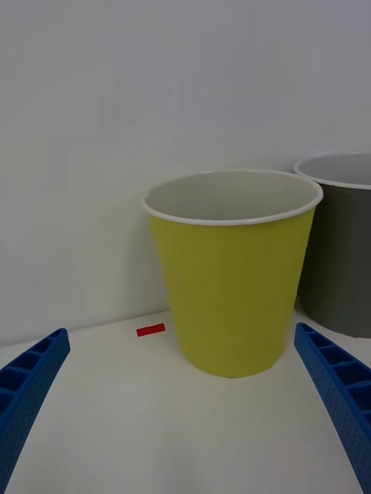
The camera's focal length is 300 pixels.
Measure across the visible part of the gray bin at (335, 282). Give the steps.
Real size ~ 27.5 cm
Edges: (332, 155), (332, 329)
Size in the image = 329 - 155 = 174 px
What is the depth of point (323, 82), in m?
0.444
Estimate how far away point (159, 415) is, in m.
0.358
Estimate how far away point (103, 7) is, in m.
0.351
